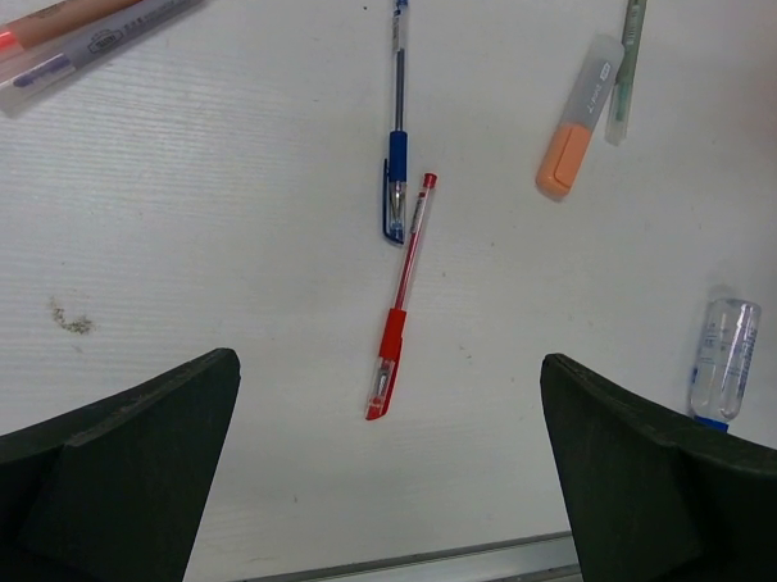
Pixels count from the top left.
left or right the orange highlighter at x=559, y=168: Right.
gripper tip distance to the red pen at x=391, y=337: 14.2 cm.
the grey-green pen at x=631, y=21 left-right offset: Right 16.4 cm.
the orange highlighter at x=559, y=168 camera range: 32.1 cm.
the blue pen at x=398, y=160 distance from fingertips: 17.2 cm.
